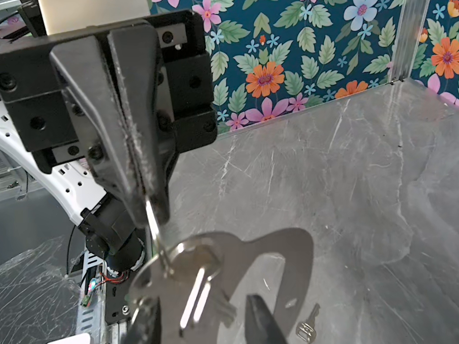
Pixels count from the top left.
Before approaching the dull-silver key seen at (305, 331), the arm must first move one hundred forty-three millimetres right and three hundred eighteen millimetres down.
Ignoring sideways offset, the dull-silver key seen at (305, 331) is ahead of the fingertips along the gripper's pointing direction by one hundred ninety-three millimetres.
